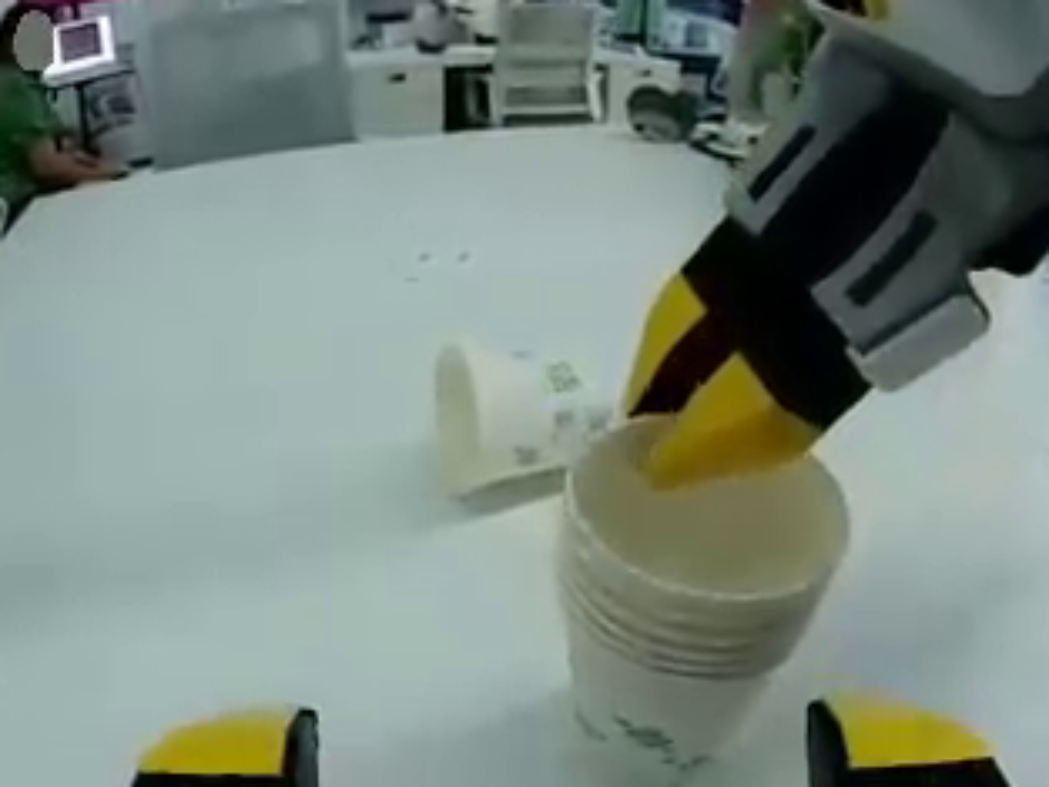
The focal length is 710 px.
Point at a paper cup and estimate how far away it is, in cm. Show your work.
Pixel: (514, 410)
Edges: (524, 353), (524, 473)
Apparent size = 473 - 353 = 120 px
Physical size ≈ 5.6 cm
Depth = focal length * physical size / apparent size = 710 * 5.6 / 120 = 33.1 cm
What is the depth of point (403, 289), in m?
0.569
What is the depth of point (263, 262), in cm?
61.9
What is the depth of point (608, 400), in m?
0.343
